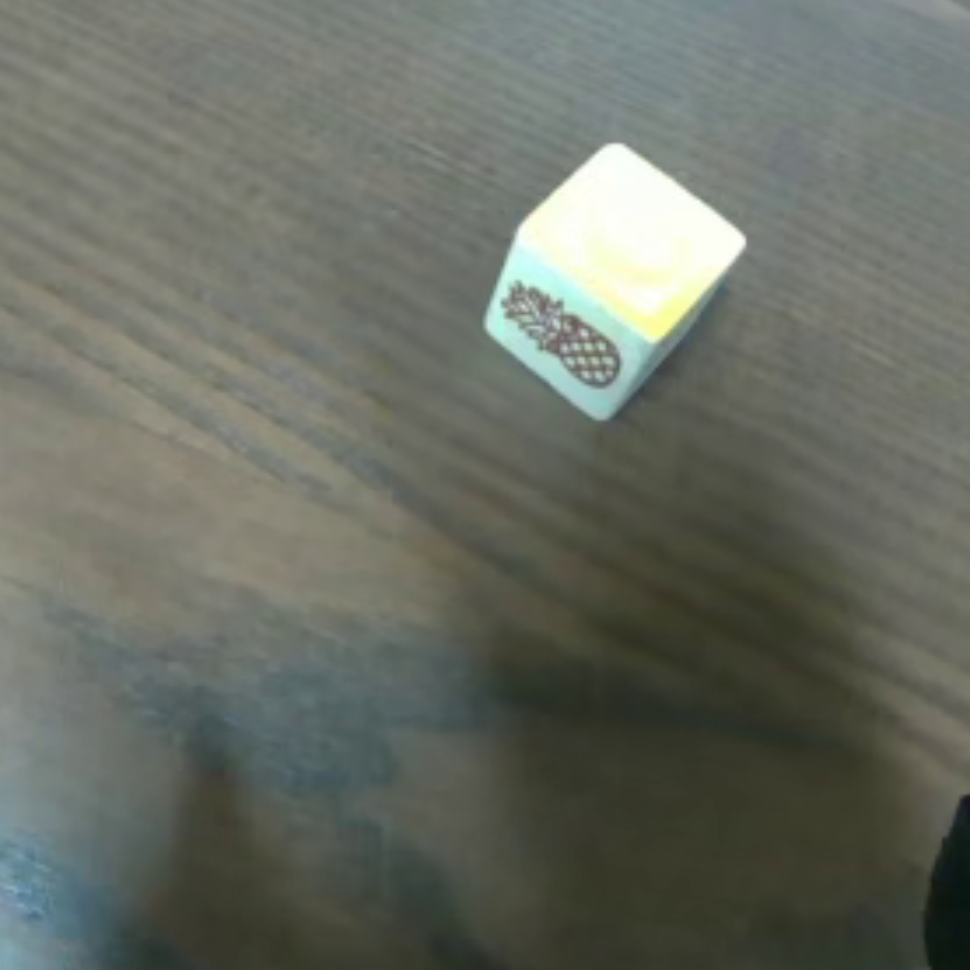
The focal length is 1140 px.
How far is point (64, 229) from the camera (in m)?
0.208
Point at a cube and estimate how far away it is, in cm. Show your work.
Location: (621, 257)
Endpoints: (533, 368), (677, 183)
Span in the image = √((677 - 533)² + (368 - 183)²) = 234 px
Physical span ≈ 4.0 cm
Depth = focal length × physical span / span in the image = 1140 × 4.0 / 234 = 19.5 cm
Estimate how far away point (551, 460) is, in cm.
20.1
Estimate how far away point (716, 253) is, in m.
0.186
